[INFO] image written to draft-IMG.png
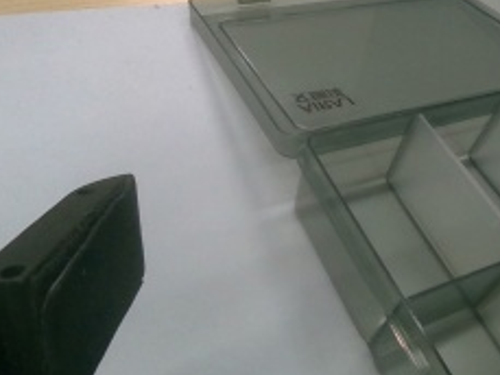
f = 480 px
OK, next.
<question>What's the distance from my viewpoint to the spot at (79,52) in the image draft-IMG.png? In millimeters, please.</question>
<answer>I'd say 241 millimeters.</answer>
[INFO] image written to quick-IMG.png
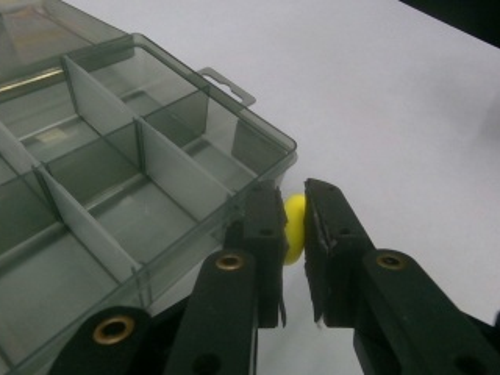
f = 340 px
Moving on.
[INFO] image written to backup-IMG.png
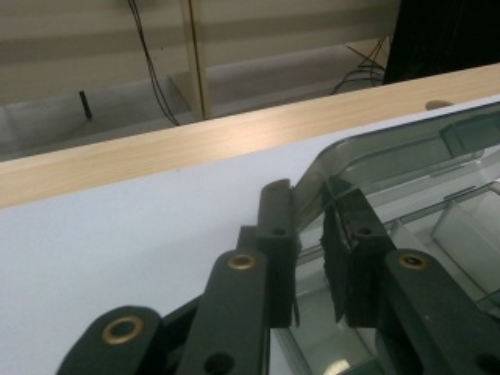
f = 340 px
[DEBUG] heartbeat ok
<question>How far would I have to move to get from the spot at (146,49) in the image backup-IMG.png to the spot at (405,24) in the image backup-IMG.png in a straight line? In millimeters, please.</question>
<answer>Roughly 967 millimeters.</answer>
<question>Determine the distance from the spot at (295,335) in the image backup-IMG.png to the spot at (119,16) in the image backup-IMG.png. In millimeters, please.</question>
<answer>Best guess: 1269 millimeters.</answer>
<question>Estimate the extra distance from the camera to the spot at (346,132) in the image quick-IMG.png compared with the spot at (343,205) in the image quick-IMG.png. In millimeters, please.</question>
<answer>by 166 millimeters</answer>
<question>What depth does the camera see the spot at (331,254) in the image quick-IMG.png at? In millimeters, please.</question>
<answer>Looks like 74 millimeters.</answer>
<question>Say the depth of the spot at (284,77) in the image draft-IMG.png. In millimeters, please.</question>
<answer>Maybe 237 millimeters.</answer>
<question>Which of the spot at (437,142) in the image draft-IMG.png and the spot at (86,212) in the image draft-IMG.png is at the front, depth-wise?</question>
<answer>The spot at (86,212) in the image draft-IMG.png is closest.</answer>
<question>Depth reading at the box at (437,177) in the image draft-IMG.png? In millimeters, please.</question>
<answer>172 millimeters or so.</answer>
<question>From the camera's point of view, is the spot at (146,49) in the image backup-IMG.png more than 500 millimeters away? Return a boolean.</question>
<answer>True</answer>
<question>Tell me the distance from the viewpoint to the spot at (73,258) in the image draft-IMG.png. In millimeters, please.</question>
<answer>The depth is 70 millimeters.</answer>
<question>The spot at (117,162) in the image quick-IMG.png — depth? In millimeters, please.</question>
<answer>I'd estimate 173 millimeters.</answer>
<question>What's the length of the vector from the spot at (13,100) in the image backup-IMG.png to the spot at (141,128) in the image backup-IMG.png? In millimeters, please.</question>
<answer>That's roughly 455 millimeters.</answer>
